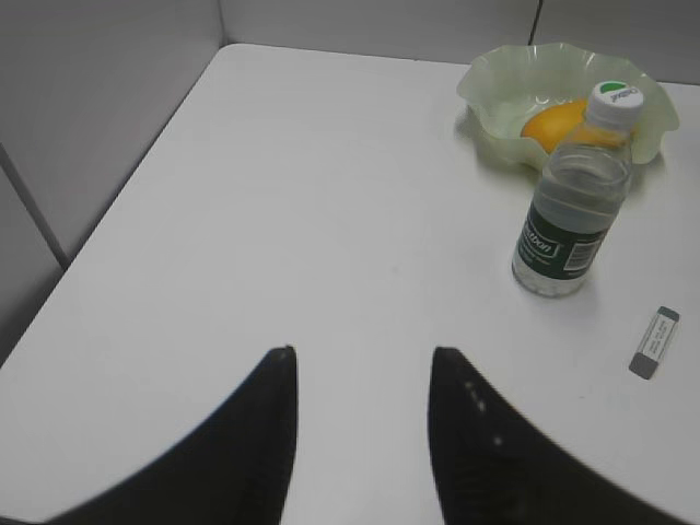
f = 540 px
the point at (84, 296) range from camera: 43.7 centimetres
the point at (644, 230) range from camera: 49.3 centimetres
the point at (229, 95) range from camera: 63.9 centimetres
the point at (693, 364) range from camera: 39.8 centimetres
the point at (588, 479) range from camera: 7.1 centimetres
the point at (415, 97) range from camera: 63.9 centimetres
